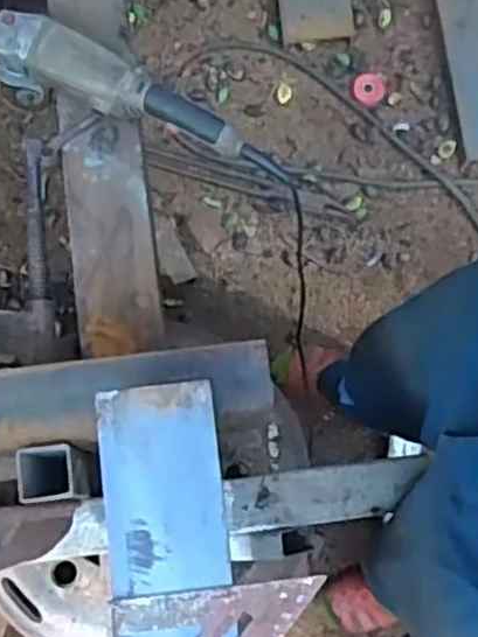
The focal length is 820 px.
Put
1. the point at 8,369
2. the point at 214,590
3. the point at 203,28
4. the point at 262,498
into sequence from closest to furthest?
the point at 214,590
the point at 8,369
the point at 262,498
the point at 203,28

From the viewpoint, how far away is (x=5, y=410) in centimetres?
77.9

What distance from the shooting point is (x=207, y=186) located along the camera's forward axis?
1481mm

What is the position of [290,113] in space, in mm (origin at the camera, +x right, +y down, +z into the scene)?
(96, -383, 1529)

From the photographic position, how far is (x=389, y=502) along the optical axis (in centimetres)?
89.0

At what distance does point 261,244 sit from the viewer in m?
1.470

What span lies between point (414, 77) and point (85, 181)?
0.808 metres

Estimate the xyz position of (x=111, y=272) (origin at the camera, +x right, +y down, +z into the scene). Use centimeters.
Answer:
(-15.1, -5.4, 96.6)

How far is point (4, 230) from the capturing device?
4.876 ft

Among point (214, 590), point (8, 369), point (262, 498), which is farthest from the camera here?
point (262, 498)

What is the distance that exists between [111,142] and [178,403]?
17.09 inches

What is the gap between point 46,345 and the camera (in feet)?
2.809

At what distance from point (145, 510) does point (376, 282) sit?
0.872 m

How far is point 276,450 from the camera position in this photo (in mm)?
1130

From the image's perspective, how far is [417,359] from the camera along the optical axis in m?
0.844

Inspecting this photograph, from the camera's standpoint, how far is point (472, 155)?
1.498m

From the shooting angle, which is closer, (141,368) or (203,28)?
(141,368)

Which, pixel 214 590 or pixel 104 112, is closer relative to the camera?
pixel 214 590

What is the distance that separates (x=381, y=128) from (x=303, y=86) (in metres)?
0.168

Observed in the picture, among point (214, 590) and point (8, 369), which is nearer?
point (214, 590)

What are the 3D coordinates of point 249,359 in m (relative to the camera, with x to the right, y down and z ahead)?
(0.010, 0.041, 0.804)

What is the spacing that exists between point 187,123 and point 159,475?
44.8 centimetres

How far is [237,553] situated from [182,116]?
0.500m
